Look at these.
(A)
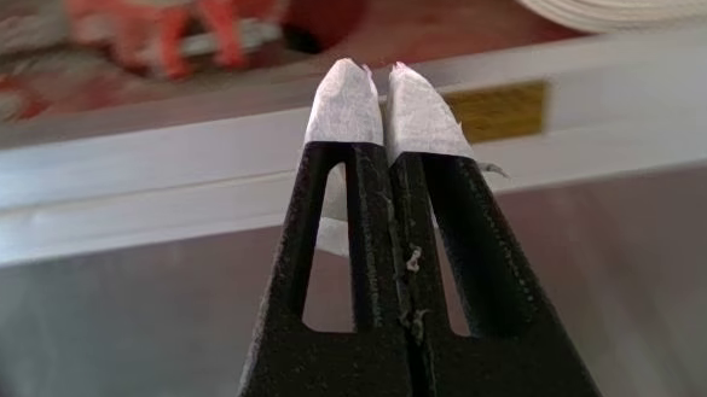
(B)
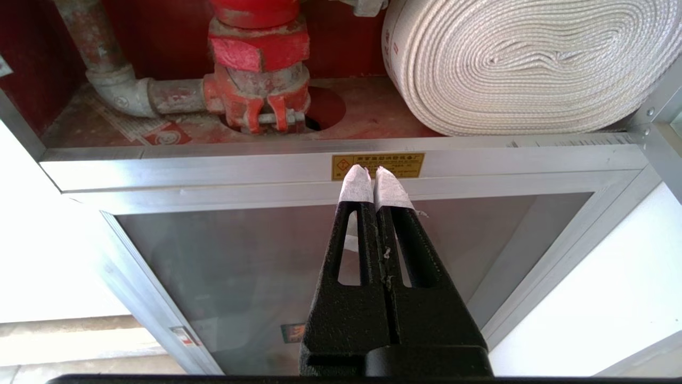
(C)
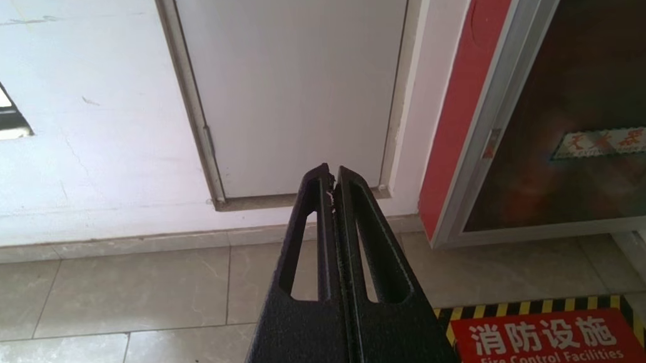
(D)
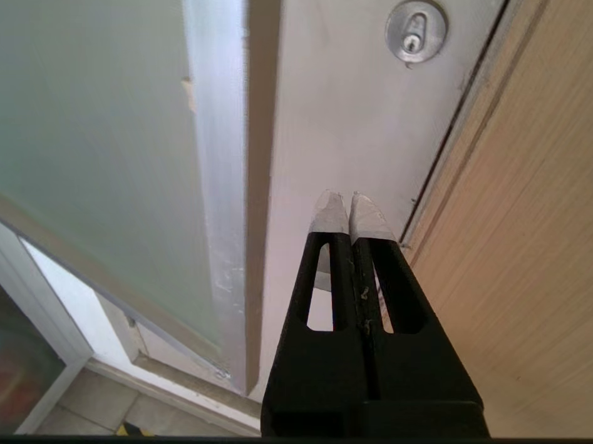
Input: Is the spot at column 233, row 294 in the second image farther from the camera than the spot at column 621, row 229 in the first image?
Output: Yes
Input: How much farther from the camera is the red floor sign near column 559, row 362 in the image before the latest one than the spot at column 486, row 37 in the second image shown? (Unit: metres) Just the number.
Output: 0.865
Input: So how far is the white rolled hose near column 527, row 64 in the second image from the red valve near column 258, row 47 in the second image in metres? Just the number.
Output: 0.247
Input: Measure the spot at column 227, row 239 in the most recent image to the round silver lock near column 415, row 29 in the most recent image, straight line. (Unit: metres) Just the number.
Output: 0.250
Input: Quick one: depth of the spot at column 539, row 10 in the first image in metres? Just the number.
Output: 0.348
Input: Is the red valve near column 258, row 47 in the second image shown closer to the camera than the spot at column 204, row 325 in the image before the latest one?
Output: Yes
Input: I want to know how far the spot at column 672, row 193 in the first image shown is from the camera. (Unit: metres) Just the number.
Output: 0.414
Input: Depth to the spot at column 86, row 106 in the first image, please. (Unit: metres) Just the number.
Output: 0.378
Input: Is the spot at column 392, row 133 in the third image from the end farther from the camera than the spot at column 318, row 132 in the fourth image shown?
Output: No
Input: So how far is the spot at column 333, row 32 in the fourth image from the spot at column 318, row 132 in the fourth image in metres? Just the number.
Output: 0.108
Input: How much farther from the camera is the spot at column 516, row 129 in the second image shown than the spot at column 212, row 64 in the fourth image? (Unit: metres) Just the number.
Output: 0.220
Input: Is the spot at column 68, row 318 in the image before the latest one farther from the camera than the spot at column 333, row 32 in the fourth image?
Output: Yes
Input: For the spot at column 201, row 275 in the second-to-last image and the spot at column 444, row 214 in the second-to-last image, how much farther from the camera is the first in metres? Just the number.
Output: 0.214
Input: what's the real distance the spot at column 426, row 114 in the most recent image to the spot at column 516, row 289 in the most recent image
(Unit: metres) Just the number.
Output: 0.189
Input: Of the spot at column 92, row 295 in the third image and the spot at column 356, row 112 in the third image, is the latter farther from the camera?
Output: No
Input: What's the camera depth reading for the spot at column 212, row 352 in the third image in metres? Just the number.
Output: 1.178
